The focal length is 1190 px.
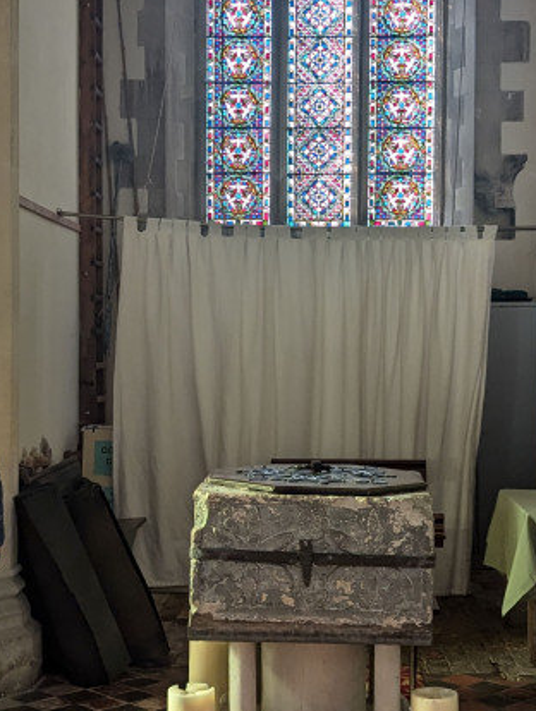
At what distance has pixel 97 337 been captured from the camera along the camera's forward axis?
25.2 feet

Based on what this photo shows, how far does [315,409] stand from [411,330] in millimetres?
754

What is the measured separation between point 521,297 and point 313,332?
65.5 inches

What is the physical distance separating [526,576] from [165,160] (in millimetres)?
4363

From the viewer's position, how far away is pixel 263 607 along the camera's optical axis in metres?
3.67

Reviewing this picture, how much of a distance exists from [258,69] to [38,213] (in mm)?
3372

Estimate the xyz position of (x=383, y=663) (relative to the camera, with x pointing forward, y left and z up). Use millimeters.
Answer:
(3721, -365, -970)

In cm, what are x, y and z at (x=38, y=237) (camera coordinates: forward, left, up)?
(618, 119, 61)

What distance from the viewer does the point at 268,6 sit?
29.5ft

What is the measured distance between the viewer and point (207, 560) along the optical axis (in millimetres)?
3696

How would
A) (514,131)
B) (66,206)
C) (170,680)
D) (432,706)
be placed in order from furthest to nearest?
(514,131) > (66,206) > (170,680) > (432,706)

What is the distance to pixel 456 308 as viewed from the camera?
7128 millimetres

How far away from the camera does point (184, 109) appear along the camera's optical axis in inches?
343

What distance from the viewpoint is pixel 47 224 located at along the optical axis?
639 cm

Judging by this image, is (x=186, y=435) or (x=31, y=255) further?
(x=186, y=435)

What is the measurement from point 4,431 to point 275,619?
70.0 inches

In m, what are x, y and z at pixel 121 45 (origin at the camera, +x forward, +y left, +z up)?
(8.45, 1.04, 2.20)

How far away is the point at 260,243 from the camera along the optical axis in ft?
23.6

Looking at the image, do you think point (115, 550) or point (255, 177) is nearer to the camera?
point (115, 550)

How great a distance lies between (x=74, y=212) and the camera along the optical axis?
7.24 m

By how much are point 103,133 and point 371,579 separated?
211 inches

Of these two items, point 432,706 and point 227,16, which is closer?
point 432,706

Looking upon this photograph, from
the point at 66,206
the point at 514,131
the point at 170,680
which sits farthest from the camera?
the point at 514,131
